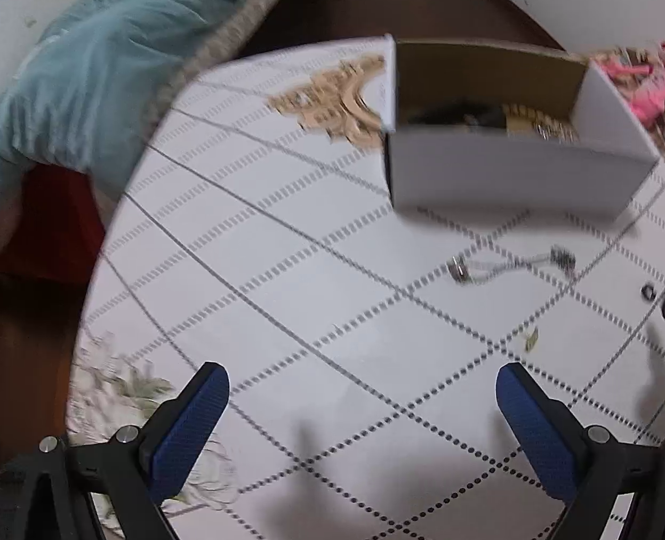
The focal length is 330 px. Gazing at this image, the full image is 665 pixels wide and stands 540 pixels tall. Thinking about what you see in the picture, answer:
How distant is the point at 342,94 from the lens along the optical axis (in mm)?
288

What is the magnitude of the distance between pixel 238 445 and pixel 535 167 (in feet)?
0.78

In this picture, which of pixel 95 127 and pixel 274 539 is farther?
pixel 95 127

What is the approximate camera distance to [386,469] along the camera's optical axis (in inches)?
5.82

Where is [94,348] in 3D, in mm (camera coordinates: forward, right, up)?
(215, -200, -65)

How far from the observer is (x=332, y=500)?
14.5 cm

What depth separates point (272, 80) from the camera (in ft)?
1.07

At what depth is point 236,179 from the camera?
0.26 metres

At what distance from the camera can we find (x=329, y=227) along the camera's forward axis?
219 millimetres

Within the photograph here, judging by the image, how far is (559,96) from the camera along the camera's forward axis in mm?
207

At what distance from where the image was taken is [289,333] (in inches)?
7.57

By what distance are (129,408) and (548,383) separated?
27.4cm

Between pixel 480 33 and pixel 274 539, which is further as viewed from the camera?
pixel 480 33

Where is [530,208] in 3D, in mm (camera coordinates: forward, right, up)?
(192, 135, 43)

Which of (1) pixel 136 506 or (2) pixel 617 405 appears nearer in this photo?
(1) pixel 136 506

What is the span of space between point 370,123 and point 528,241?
16.2 centimetres

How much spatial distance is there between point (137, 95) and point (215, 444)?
374 mm

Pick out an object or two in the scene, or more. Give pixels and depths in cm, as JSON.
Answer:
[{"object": "table", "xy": [305, 313], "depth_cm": 19.6}]
